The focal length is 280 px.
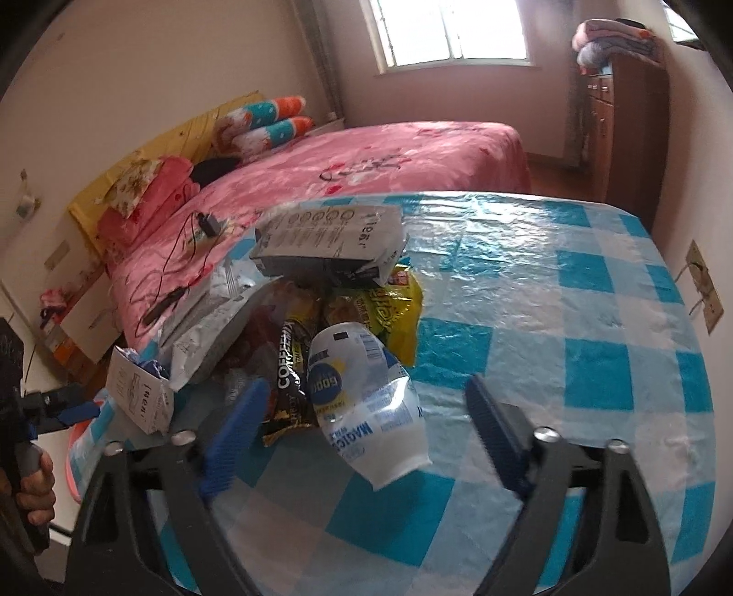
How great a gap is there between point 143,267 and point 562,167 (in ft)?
9.128

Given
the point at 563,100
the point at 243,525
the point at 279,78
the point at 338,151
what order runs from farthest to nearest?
the point at 279,78, the point at 563,100, the point at 338,151, the point at 243,525

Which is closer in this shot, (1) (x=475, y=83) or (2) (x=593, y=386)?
(2) (x=593, y=386)

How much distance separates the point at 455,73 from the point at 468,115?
413 millimetres

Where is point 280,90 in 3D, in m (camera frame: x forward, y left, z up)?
(2.108, 0.875, 2.106)

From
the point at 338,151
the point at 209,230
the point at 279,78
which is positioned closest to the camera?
the point at 209,230

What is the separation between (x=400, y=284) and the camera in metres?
0.203

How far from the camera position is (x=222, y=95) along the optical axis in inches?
67.19

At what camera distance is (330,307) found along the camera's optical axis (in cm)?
21.1

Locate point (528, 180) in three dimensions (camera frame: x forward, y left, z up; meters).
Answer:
(1.302, -0.899, 0.695)

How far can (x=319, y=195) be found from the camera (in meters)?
0.746

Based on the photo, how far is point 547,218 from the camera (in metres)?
0.277

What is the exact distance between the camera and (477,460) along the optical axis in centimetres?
13.4

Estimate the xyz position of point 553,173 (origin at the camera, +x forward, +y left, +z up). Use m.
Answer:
(1.643, -1.396, 0.983)

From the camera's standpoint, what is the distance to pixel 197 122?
1.615m

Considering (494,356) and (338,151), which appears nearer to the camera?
(494,356)

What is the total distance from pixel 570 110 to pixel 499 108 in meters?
0.617

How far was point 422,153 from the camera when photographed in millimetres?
844

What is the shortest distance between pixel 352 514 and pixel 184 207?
178.5cm

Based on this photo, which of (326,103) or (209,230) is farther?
(326,103)

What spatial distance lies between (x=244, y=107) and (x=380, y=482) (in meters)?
2.247

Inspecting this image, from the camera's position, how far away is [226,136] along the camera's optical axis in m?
1.643

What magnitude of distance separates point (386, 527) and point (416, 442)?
53 mm
